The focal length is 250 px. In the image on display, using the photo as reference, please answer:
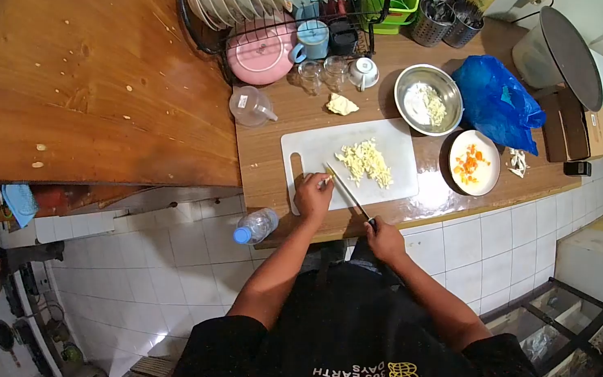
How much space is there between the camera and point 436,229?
4.357 ft

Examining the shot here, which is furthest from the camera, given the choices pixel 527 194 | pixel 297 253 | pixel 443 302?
pixel 527 194

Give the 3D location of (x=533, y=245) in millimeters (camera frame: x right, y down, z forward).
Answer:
(1711, 411, 1210)

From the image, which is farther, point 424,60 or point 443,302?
point 424,60

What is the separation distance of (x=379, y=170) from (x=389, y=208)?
112 mm

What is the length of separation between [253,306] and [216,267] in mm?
1229

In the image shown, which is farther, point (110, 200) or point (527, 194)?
point (527, 194)

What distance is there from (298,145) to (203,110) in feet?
0.919

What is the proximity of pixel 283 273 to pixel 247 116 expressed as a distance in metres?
0.449

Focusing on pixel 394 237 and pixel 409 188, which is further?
pixel 409 188

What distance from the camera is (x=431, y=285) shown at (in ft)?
1.426

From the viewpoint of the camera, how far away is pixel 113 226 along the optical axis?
1.388 meters

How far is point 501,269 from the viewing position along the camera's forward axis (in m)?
1.268

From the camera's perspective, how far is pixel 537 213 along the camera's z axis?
1199 millimetres

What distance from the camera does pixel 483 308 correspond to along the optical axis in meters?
1.257

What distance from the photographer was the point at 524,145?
476mm

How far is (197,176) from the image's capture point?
467 millimetres

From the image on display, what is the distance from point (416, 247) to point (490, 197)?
778 mm

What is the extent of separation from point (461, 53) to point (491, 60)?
19.5 cm

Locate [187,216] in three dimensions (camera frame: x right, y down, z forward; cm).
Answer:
(-70.9, 17.1, 143.3)

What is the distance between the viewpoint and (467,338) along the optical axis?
0.972 feet

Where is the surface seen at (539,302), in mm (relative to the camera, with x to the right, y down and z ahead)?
(1790, 861, 1074)

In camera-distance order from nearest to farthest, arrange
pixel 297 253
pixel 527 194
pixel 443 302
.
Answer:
pixel 443 302 < pixel 297 253 < pixel 527 194
